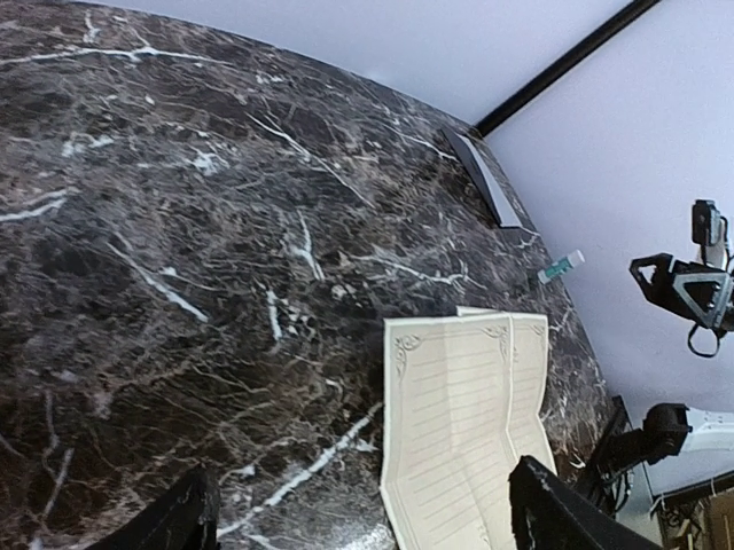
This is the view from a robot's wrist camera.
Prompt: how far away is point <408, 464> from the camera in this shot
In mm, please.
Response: 290 mm.

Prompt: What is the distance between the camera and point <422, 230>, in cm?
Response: 47.1 cm.

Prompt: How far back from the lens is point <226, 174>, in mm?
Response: 317 mm.

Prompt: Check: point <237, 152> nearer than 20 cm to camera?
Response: Nope.

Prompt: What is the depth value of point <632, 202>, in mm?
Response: 688 mm.

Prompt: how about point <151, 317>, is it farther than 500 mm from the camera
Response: Nope.

